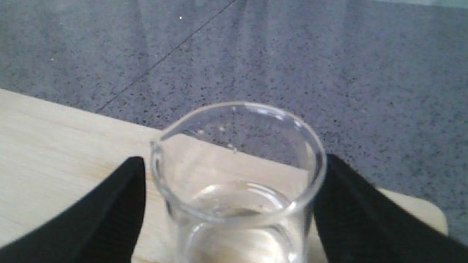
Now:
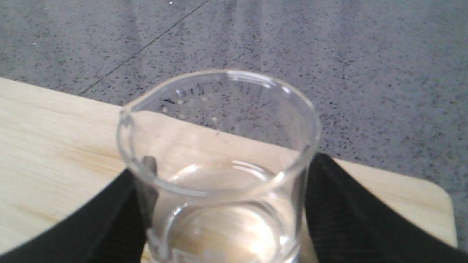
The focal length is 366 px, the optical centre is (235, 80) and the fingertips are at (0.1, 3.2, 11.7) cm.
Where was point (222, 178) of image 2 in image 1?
[237, 198]
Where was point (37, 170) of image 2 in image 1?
[65, 187]
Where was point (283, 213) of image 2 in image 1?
[293, 234]
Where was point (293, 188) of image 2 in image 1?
[303, 213]
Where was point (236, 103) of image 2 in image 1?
[251, 131]
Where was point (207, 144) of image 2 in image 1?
[224, 164]
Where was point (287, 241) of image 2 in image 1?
[296, 259]
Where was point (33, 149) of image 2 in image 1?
[60, 166]
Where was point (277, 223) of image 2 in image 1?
[286, 241]
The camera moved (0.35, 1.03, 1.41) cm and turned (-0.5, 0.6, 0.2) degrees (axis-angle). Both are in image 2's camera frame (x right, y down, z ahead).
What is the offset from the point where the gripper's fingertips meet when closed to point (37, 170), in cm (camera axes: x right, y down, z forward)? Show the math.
Same point in image 1: (65, 187)
Lens distortion: small
Corrected for the turn = (65, 187) rotated by (0.5, -0.6, -0.2) degrees = (61, 185)
Disparity in x = 61 - 37 = 24 px
Pixels from centre = 61 - 235 = -174 px
Depth = (focal length · move right - pixels from centre · move ahead) / disparity = (366 · 0.35 - (-174) · 1.41) / 24 = (128.1 - (-245.34)) / 24 = 373.44 / 24 = 15.6 cm
Right of the camera = (x - centre x) · depth / focal length = (37 - 235) · 15.6 / 366 = -8.4 cm
Down from the camera = (y - centre y) · depth / focal length = (170 - 80) · 15.6 / 366 = 3.8 cm
Offset = (right, down, depth) - fingertips = (-8.4, 3.8, 15.6) - (0.1, 3.2, 11.7) = (-8.5, 0.6, 3.9) cm
If I closed now, would that point be between the fingertips? no
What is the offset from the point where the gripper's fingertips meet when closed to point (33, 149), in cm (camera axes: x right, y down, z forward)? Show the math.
Same point in image 1: (60, 166)
Lens distortion: small
Corrected for the turn = (60, 166) rotated by (0.5, -0.6, -0.2) degrees = (56, 164)
Disparity in x = 56 - 33 = 23 px
Pixels from centre = 56 - 235 = -179 px
Depth = (focal length · move right - pixels from centre · move ahead) / disparity = (366 · 0.35 - (-179) · 1.41) / 23 = (128.1 - (-252.39)) / 23 = 380.49 / 23 = 16.5 cm
Right of the camera = (x - centre x) · depth / focal length = (33 - 235) · 16.5 / 366 = -9.1 cm
Down from the camera = (y - centre y) · depth / focal length = (149 - 80) · 16.5 / 366 = 3.1 cm
Offset = (right, down, depth) - fingertips = (-9.1, 3.1, 16.5) - (0.1, 3.2, 11.7) = (-9.2, -0.1, 4.8) cm
If I closed now, would that point be between the fingertips? no
